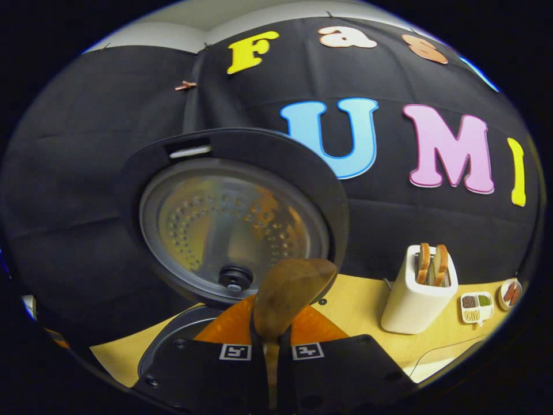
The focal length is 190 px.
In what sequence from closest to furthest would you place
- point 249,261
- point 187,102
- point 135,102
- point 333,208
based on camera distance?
point 333,208 < point 249,261 < point 135,102 < point 187,102

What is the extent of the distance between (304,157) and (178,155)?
0.084 metres

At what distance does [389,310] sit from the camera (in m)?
0.269

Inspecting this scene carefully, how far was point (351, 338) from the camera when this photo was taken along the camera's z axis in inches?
2.35

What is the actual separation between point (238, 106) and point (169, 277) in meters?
0.775

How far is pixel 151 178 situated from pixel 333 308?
475 mm

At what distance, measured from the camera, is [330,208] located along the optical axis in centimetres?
12.4

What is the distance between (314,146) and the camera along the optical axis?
21.27 inches

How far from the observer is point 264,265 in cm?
18.2

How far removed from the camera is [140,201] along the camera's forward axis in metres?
0.138

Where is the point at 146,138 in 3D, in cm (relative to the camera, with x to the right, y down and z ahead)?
(-55.8, -35.0, 60.0)

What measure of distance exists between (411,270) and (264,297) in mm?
337

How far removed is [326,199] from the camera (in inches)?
4.73

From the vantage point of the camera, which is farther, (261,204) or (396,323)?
(396,323)

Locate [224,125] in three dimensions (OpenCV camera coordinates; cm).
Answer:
(-22.2, -40.8, 71.6)

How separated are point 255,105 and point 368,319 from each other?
0.866 metres

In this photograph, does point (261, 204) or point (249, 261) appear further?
point (249, 261)

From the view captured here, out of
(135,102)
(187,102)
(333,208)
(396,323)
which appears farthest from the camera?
(187,102)

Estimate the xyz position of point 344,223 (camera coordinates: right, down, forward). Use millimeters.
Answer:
(50, 13, 128)

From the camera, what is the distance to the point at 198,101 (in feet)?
2.413

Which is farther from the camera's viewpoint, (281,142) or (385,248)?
(385,248)

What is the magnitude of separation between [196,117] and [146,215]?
2.767ft

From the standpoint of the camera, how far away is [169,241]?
17.1cm
